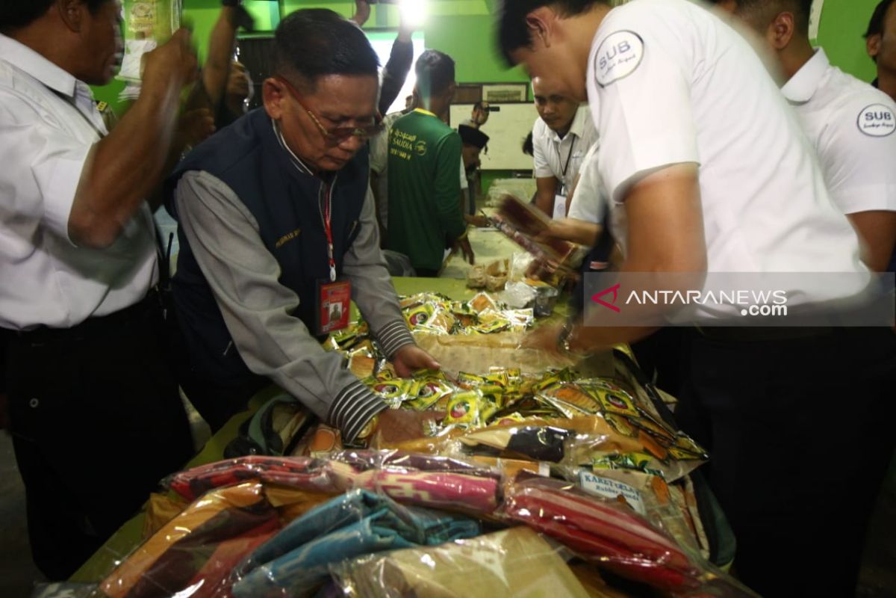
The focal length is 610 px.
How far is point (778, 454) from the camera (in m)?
0.894
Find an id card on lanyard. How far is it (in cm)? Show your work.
Pixel: (331, 288)
Opposite edges: (325, 184), (332, 331)
Span in pixels = sqrt((332 - 325)**2 + (331 - 184)**2) = 147 px
True span ~ 28.2 cm
Depth = focal length * true span / span in pixels = 610 * 28.2 / 147 = 117.0 cm
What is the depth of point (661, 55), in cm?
70.8
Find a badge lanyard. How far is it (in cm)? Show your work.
Pixel: (328, 233)
Opposite edges: (324, 183), (332, 282)
Span in pixels = sqrt((332 - 324)**2 + (282 - 183)**2) = 99 px
True span ~ 18.1 cm
Depth = focal length * true span / span in pixels = 610 * 18.1 / 99 = 111.5 cm
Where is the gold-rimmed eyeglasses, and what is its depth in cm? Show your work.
Pixel: (335, 131)
Opposite edges: (274, 77), (364, 139)
Span in pixels = sqrt((364 - 274)**2 + (139 - 77)**2) = 109 px
True span ~ 18.1 cm
Depth = focal length * true span / span in pixels = 610 * 18.1 / 109 = 101.3 cm
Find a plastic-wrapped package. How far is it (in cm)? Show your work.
Pixel: (350, 478)
Opposite edges: (170, 478), (496, 489)
Span in pixels = sqrt((496 - 170)**2 + (489 - 478)**2) = 326 px
True span ~ 34.1 cm
Depth = focal length * true span / span in pixels = 610 * 34.1 / 326 = 63.8 cm
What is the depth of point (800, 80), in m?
1.036
